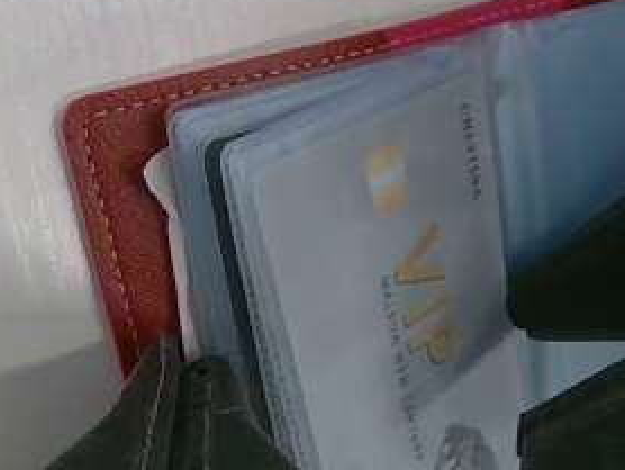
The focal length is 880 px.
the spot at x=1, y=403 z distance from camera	13.9 centimeters
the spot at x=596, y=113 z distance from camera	17.8 centimeters
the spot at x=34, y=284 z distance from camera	13.8 centimeters
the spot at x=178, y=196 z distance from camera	14.0 centimeters
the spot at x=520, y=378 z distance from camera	18.1 centimeters
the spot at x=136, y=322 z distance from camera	14.5 centimeters
